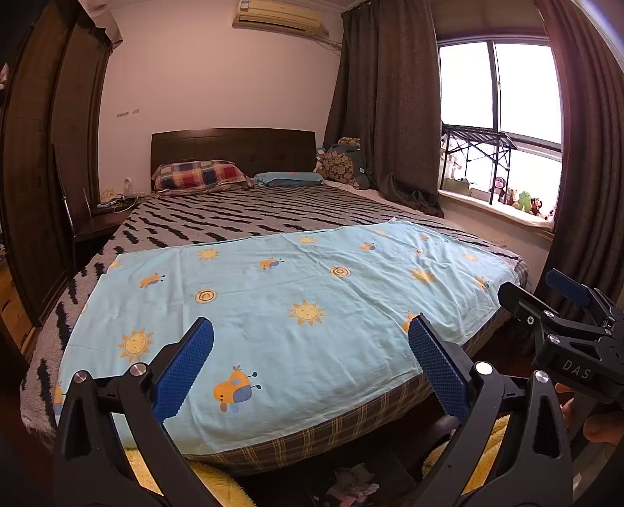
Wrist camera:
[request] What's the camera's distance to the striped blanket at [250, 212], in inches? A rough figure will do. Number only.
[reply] 40
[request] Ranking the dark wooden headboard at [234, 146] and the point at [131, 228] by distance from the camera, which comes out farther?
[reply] dark wooden headboard at [234, 146]
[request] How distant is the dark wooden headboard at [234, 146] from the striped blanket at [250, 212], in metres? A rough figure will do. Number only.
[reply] 1.11
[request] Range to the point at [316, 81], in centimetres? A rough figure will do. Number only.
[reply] 192
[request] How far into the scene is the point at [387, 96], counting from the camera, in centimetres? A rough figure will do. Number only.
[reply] 143
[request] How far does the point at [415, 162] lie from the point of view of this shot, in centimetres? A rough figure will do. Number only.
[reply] 138
